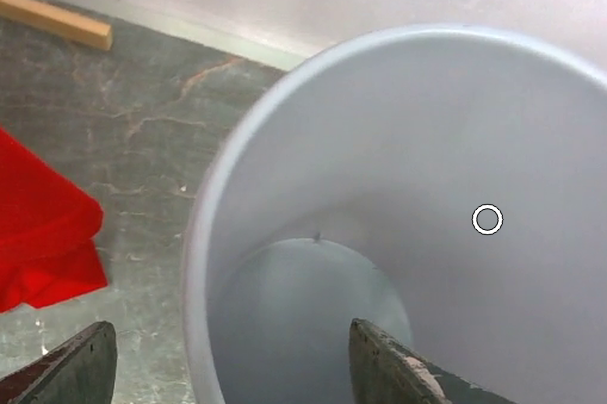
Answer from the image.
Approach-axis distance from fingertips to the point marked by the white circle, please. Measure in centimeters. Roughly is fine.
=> 14 centimeters
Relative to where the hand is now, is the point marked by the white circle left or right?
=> right
